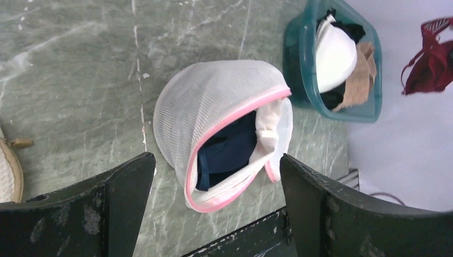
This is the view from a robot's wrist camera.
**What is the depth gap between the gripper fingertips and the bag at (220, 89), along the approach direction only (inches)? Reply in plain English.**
That'd be 4.0 inches.

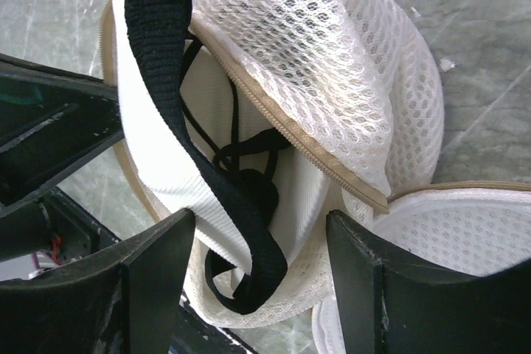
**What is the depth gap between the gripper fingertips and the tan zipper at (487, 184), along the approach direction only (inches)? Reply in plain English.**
That'd be 0.3 inches.

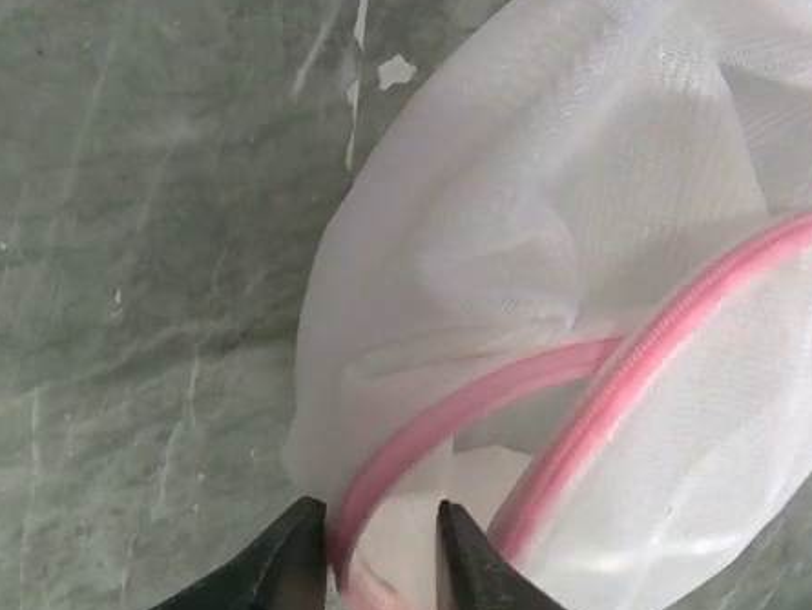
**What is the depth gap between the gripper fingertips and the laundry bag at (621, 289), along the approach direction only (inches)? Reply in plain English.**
That'd be 1.4 inches.

